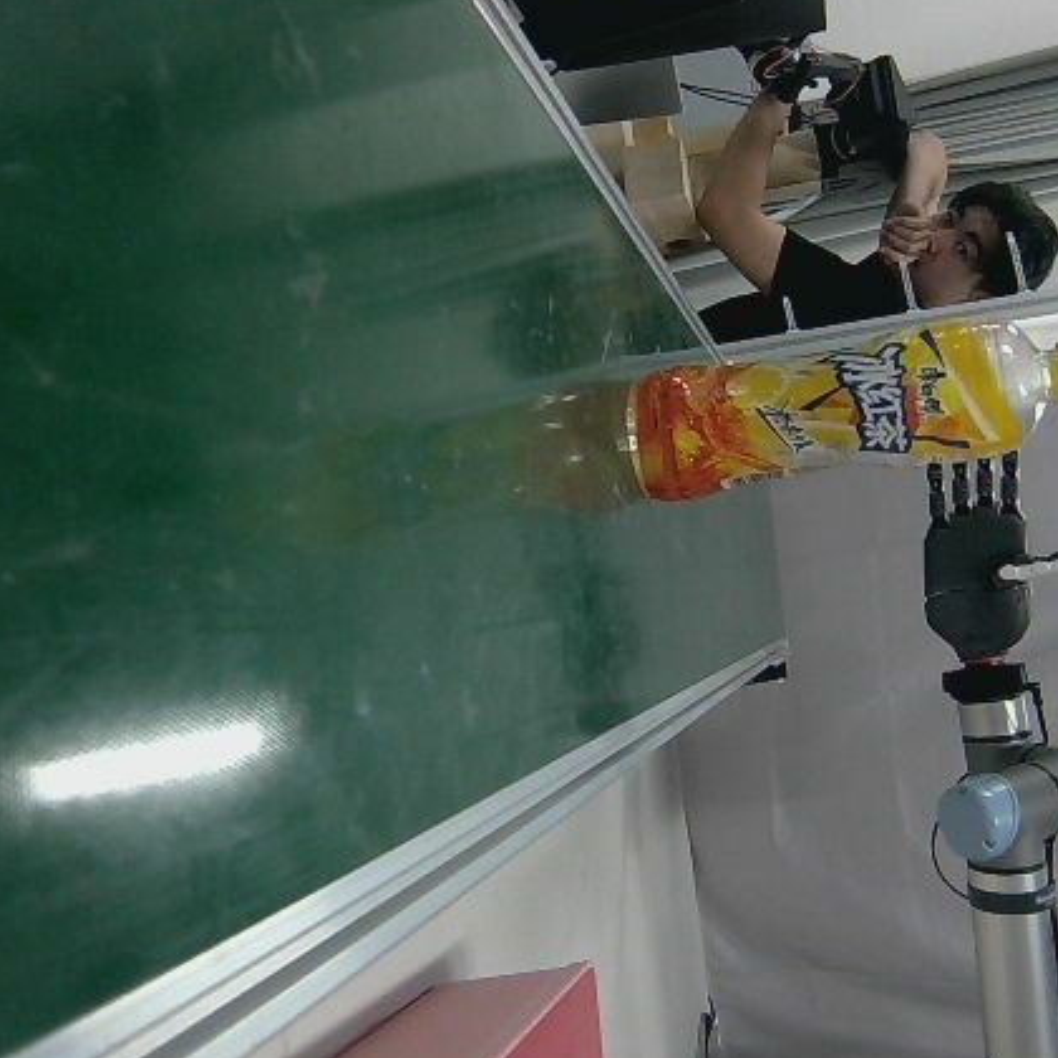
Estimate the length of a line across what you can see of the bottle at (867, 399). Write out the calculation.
Actual size ≈ 5.7 cm
Opposite edges: (860, 345), (876, 460)
Size in the image = √((876 − 860)² + (460 − 345)²) = 116 px
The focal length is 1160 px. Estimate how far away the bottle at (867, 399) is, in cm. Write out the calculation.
Depth = focal length × actual size ÷ size in the image = 1160 × 5.7 ÷ 116 = 57.0 cm
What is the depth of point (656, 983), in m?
1.33
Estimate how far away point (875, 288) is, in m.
1.78
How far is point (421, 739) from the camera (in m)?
0.26
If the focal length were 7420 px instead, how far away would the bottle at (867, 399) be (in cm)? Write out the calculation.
Depth = focal length × actual size ÷ size in the image = 7420 × 5.7 ÷ 116 = 364.6 cm
